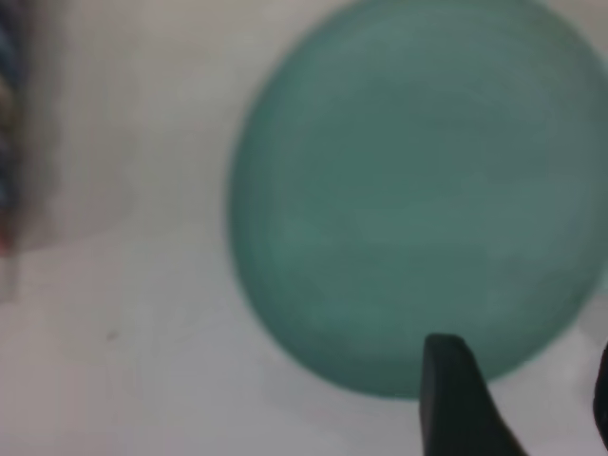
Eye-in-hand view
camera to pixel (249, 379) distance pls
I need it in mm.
334
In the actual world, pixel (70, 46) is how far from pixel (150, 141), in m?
0.125
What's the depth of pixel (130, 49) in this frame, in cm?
42.1
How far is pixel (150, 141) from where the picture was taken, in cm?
40.1
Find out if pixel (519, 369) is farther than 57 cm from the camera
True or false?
False.
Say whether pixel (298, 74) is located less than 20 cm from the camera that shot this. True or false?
False.
